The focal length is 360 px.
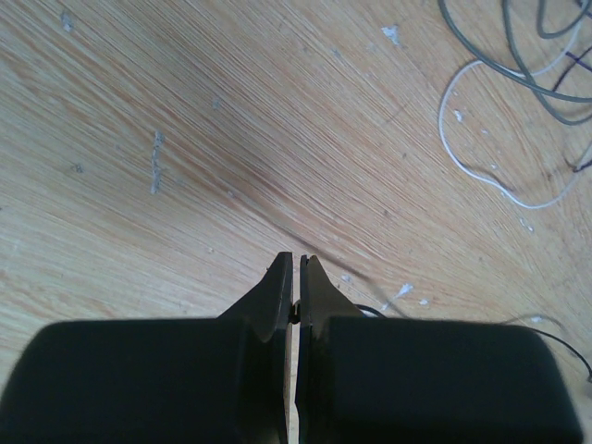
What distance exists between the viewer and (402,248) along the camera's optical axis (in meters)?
0.23

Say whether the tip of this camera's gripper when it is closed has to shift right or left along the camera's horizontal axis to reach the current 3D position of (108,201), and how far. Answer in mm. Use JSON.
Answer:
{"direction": "left", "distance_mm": 69}

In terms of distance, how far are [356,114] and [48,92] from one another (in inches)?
5.09

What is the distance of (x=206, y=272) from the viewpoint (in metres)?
0.17

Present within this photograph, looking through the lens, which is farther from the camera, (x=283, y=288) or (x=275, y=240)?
(x=275, y=240)

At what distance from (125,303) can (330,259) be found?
4.16 inches

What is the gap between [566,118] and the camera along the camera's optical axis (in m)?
0.26

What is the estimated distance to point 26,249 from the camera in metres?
0.14

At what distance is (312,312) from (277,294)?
0.02m

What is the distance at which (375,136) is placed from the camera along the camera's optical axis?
190 mm

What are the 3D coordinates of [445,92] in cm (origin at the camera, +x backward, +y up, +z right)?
(-20.0, 7.2, 8.3)

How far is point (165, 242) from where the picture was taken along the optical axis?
0.16 m

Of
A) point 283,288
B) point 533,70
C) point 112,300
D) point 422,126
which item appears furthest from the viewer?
point 533,70

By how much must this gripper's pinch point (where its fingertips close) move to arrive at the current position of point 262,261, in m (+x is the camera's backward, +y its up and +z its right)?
(-0.035, -0.001, -0.011)

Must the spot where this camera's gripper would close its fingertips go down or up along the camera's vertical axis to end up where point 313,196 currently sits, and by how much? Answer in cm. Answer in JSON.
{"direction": "up", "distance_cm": 3.1}

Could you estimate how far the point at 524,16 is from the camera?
20.7cm

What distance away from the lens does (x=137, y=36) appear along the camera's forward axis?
0.13m

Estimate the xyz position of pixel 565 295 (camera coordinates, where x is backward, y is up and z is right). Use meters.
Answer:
(-0.341, -0.069, 0.256)

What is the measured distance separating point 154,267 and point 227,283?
36 mm

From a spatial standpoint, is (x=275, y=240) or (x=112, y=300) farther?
(x=275, y=240)

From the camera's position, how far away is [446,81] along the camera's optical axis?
0.20m

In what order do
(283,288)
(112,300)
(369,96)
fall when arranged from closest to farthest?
(283,288), (112,300), (369,96)

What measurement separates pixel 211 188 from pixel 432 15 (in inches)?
5.53

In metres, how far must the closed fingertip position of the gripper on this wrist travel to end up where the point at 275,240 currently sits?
0.04

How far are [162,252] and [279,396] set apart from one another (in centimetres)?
11.5

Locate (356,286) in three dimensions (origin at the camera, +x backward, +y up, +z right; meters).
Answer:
(-0.219, -0.038, 0.036)

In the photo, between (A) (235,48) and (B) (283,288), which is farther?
(A) (235,48)
